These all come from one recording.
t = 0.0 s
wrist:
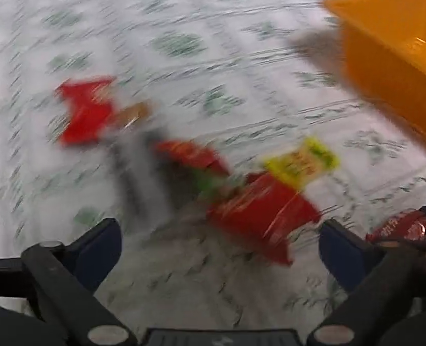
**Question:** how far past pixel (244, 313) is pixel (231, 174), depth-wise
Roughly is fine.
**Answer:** 6 centimeters.

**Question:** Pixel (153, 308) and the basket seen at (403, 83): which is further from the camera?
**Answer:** The basket seen at (403, 83).

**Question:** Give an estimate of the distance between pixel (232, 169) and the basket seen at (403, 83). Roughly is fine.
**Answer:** 15 centimeters.

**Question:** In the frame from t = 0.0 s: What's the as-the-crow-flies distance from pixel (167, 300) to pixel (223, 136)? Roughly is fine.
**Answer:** 13 centimeters.

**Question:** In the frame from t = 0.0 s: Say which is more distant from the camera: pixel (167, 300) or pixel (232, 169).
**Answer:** Pixel (232, 169).

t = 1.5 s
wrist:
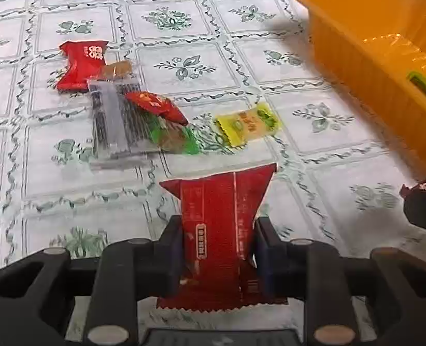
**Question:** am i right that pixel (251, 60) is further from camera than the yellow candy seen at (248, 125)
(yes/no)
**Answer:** Yes.

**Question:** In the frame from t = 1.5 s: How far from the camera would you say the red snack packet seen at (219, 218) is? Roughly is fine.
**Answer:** 14 centimeters.

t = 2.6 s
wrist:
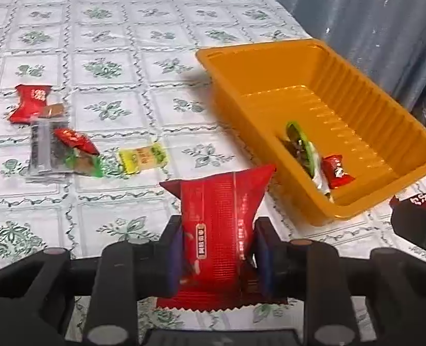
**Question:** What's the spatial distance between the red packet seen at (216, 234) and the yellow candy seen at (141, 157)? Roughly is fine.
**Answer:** 27 centimeters.

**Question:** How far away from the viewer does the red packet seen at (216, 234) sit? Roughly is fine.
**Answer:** 14 centimeters.

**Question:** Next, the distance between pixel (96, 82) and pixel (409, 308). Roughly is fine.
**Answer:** 48 centimeters.

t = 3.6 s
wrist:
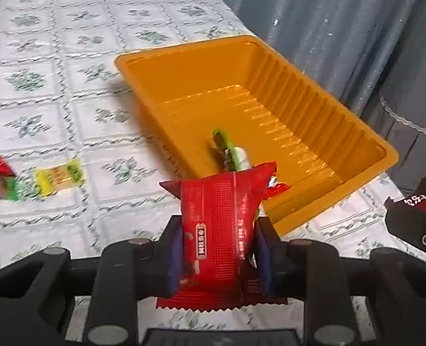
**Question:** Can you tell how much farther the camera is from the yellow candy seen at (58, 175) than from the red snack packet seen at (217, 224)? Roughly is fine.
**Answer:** 22 centimeters.

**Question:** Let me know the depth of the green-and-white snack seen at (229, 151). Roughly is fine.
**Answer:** 40 centimeters.

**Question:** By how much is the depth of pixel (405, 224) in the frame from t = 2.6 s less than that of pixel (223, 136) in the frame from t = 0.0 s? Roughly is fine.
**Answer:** 9 centimeters.

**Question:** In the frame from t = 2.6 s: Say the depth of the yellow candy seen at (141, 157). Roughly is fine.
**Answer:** 39 centimeters.

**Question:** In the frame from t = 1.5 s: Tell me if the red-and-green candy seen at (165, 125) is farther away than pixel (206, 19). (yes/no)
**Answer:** No.

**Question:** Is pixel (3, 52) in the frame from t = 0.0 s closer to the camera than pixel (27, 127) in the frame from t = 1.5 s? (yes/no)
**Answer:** No.

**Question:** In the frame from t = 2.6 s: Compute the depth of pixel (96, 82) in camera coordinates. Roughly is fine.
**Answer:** 48 centimeters.

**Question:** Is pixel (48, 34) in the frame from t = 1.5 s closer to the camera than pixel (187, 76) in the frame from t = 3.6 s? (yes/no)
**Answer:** Yes.

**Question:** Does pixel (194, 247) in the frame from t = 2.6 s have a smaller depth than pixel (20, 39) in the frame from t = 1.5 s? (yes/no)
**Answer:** Yes.

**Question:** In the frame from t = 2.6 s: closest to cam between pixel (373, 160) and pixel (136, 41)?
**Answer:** Pixel (373, 160).

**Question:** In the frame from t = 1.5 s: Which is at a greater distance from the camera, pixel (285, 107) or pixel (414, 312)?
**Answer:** Pixel (285, 107).

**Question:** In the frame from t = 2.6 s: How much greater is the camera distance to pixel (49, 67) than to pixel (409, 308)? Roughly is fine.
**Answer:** 41 centimeters.

